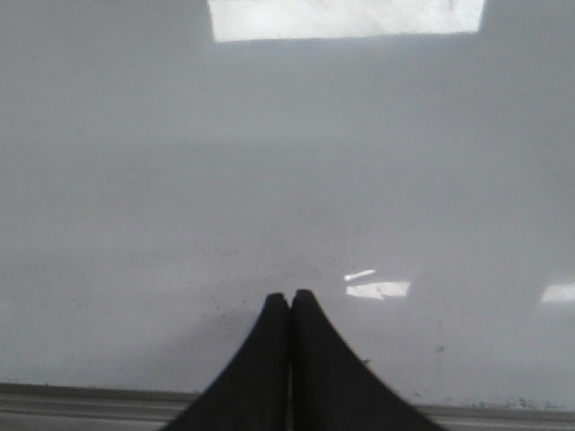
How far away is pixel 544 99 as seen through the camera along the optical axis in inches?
5.53

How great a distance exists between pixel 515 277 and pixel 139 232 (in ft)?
0.406

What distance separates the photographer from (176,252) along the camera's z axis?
0.481 feet

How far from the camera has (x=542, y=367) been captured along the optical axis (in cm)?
13.7

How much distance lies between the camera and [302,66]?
0.476 feet

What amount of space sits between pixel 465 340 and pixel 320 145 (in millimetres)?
78

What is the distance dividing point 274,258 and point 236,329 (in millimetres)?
27

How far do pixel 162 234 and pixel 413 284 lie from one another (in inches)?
3.32

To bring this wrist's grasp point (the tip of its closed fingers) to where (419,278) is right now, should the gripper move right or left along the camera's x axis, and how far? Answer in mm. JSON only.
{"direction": "right", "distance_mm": 40}

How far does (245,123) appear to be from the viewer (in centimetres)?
14.5

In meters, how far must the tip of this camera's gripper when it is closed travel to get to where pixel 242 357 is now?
0.036

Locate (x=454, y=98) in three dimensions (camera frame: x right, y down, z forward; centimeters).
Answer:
(5.2, -3.5, 14.2)

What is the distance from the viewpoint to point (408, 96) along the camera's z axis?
143mm

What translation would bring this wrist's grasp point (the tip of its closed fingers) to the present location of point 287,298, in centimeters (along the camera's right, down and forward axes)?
(-0.2, -0.2, 2.6)

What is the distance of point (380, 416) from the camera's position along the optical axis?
0.063 m

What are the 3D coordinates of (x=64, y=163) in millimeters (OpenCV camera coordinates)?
(-76, -14, 149)

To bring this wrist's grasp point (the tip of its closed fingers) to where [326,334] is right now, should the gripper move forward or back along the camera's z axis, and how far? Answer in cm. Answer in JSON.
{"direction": "back", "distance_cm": 2.7}

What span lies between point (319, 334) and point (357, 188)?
6.4 cm

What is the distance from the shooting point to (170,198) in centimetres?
14.6

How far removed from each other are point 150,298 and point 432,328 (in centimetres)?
9.3

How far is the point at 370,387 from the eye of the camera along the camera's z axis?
0.236ft

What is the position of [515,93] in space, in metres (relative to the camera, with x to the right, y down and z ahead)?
(0.071, -0.036, 0.141)
